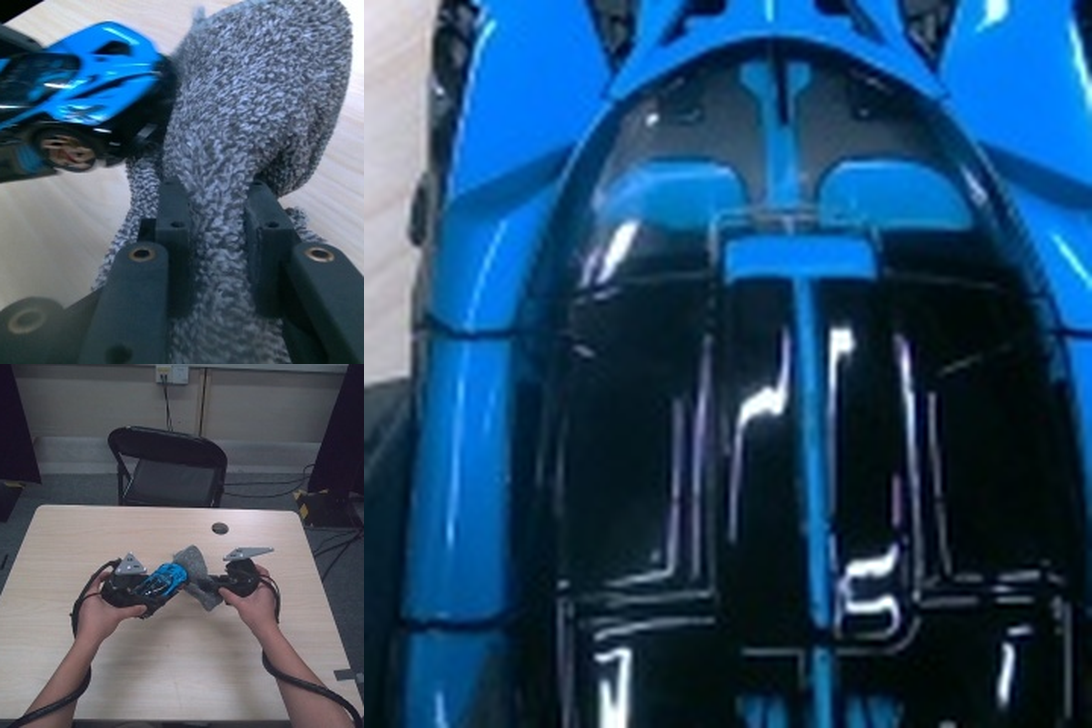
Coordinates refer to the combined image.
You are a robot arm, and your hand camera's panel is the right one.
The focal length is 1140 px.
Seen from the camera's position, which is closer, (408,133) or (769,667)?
(769,667)

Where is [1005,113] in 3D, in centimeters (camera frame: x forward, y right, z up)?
(9.5, 2.3, 2.1)

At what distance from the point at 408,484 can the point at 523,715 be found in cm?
2.0

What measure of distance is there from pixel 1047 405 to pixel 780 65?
1.42 inches

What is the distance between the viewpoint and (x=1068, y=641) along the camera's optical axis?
0.249 ft

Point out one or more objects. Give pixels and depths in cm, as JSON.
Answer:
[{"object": "car", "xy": [780, 463], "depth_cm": 7.5}]

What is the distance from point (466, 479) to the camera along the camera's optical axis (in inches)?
3.24

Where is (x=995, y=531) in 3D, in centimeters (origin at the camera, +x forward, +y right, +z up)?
(7.7, 1.8, -1.1)

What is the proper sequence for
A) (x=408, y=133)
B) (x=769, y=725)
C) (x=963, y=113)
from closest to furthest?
(x=769, y=725)
(x=963, y=113)
(x=408, y=133)

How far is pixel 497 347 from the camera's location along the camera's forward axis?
0.085m

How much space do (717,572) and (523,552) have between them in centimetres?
1.4

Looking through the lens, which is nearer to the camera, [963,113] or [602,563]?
[602,563]

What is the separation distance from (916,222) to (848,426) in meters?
0.019

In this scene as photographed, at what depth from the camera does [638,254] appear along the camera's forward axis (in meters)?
0.084

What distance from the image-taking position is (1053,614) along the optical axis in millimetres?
76

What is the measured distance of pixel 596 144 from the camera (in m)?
0.091

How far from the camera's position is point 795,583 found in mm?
73

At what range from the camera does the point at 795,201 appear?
0.285ft
